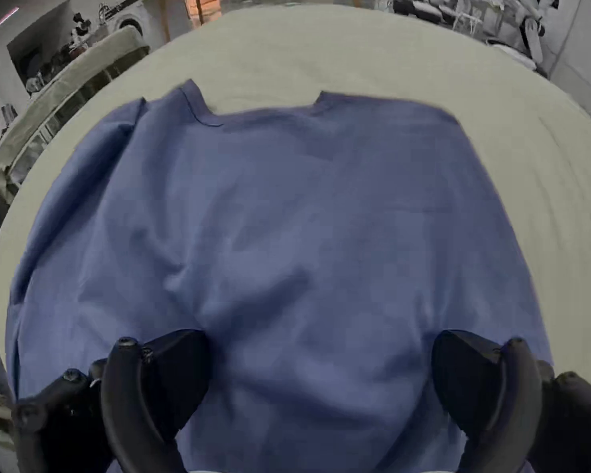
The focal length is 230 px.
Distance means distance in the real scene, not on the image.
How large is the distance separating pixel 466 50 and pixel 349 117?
0.483 metres

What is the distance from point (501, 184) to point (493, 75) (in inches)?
13.24

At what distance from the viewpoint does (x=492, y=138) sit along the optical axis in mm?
138

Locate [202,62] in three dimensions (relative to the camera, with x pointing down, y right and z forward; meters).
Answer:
(-0.259, -0.149, 0.259)

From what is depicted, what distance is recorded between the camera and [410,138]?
5.61 inches

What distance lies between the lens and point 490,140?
137 millimetres

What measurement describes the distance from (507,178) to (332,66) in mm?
211

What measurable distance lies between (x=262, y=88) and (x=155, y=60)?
1.339ft

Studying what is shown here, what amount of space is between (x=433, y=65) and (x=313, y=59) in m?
0.173

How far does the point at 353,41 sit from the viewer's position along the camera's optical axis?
256 mm

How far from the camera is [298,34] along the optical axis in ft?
0.935

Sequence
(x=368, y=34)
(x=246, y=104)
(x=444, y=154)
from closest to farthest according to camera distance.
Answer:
1. (x=444, y=154)
2. (x=246, y=104)
3. (x=368, y=34)

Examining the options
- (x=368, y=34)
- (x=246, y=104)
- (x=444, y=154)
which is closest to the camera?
(x=444, y=154)

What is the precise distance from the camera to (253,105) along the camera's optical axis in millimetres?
171

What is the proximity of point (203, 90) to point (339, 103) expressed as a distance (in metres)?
0.152

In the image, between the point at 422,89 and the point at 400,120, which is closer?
the point at 400,120

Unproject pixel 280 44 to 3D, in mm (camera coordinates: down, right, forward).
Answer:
(-284, -30, 259)

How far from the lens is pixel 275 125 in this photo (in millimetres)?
156

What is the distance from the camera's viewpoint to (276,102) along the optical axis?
170 mm

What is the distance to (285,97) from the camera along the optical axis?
0.173 metres

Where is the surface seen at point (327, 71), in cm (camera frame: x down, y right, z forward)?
(-17.5, 2.9, 19.7)

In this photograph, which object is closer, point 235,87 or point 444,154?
point 444,154

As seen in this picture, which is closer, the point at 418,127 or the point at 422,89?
the point at 418,127
